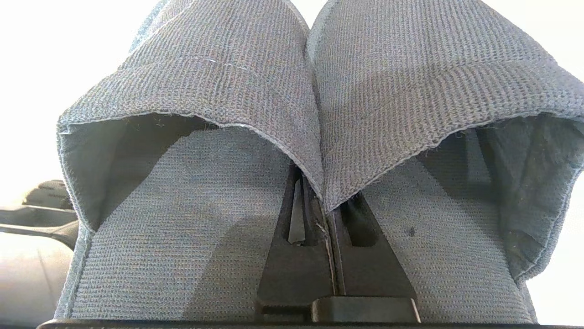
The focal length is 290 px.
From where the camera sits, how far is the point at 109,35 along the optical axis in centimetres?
49.8

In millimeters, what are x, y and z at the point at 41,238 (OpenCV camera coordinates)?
(-241, 69, 283)

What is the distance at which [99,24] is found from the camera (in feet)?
1.622

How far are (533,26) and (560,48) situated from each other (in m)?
0.069

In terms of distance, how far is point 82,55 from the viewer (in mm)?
499

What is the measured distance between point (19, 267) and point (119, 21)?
1.321 feet

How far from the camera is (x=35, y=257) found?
0.286 metres

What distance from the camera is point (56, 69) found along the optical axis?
0.500 meters

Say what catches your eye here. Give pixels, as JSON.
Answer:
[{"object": "slippers", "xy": [292, 137]}]

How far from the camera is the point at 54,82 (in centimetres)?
50.2

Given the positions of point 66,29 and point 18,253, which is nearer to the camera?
point 18,253

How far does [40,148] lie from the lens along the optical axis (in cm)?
51.4

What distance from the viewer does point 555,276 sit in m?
0.588

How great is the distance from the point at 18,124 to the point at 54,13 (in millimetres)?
199

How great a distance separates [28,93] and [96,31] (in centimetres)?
15.9

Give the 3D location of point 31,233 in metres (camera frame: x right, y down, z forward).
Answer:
(-0.251, 0.064, 0.284)

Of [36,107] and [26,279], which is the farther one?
[36,107]
